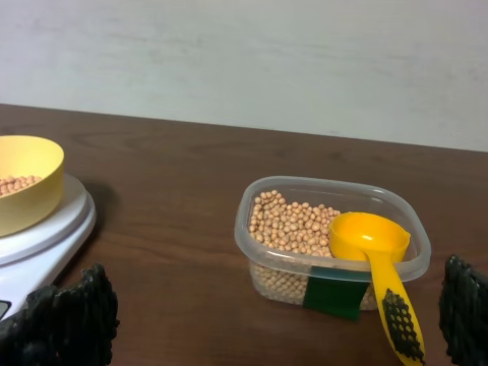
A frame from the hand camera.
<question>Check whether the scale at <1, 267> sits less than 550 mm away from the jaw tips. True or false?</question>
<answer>True.</answer>
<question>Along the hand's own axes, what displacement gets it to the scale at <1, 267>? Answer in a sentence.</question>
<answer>Using the gripper's own axes, the move from the fingertips to the scale at <1, 267> is 8.8 in left, 4.2 in down and 5.6 in forward.</answer>
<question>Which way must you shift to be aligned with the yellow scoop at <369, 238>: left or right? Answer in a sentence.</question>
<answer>In the photo, the yellow scoop at <369, 238> is found to the right of the gripper.</answer>
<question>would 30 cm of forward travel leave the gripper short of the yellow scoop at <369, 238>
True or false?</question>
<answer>False.</answer>
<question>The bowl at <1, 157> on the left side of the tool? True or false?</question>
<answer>True.</answer>
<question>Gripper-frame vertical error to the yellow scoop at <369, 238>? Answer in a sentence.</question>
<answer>The up/down offset of the yellow scoop at <369, 238> from the tool axis, in the tool frame, is 3.8 in down.</answer>
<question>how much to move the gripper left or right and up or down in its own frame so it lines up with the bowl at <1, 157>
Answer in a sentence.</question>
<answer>The in-plane displacement from the gripper axis to the bowl at <1, 157> amounts to 10.7 in left and 1.7 in down.</answer>
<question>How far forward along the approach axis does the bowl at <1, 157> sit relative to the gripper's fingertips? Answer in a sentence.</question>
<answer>Only counting the approach direction, the bowl at <1, 157> is forward of the fingertip plane by 9.2 in.</answer>
